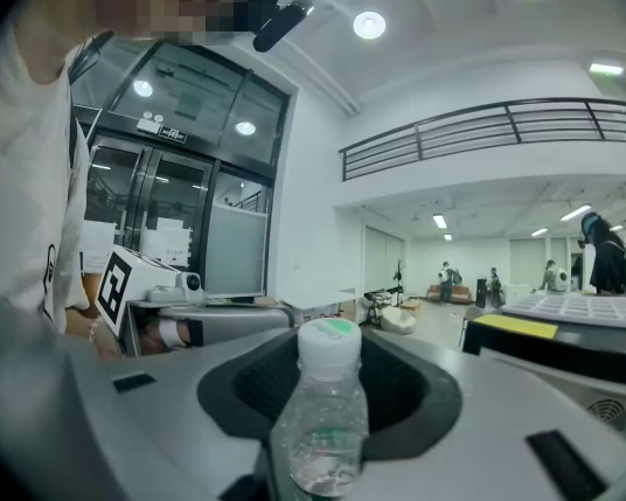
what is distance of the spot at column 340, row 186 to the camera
about 3.23 metres
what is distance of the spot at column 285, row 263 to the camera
about 2.62 metres
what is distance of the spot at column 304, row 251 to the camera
about 2.86 metres
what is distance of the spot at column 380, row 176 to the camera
about 2.63 metres
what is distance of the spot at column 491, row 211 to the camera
about 2.73 metres
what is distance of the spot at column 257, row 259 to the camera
about 2.64 metres
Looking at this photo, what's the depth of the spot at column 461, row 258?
about 5.12 metres
